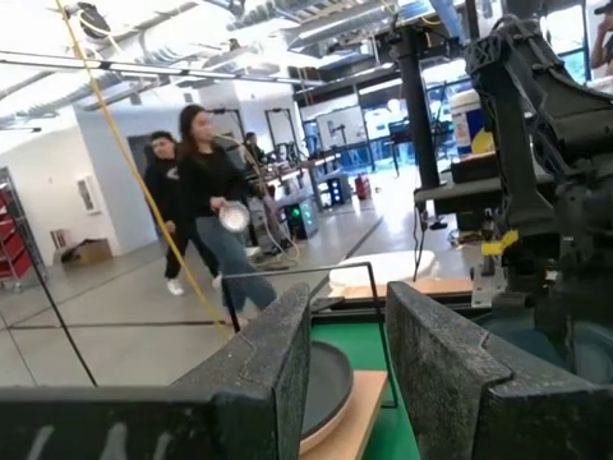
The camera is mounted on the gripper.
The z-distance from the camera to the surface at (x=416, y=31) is 1.0 m.
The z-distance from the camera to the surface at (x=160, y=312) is 3.7 m.
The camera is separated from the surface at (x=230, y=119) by 5.5 m.
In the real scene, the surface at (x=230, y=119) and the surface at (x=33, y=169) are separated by 3.1 m, point to point.
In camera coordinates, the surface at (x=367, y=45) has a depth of 5.3 m.
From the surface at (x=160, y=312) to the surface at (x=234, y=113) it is 2.8 m.
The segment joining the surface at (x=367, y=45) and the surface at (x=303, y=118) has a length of 1.2 m.
